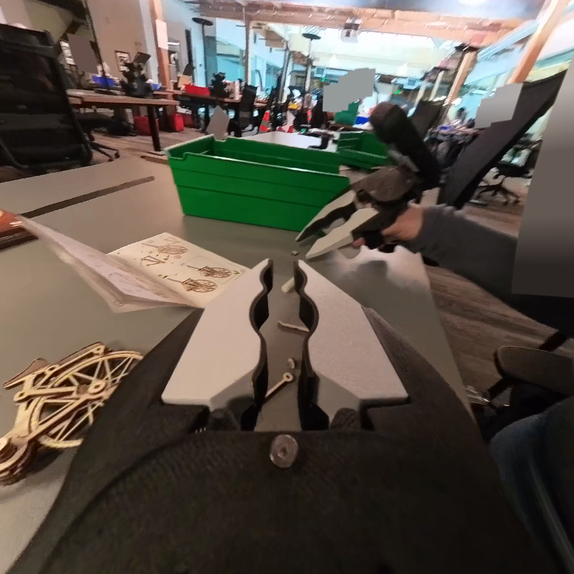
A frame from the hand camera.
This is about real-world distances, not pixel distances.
* **pixel <242, 134> → pixel <150, 249> length:** 501.6 cm
* **more remote of pixel <242, 134> and pixel <381, 338>:** Pixel <242, 134>
* **estimated 3D distance, pixel <381, 338> to pixel <153, 123>:** 389.2 cm
* **pixel <150, 249> distance to camera:** 32.3 cm
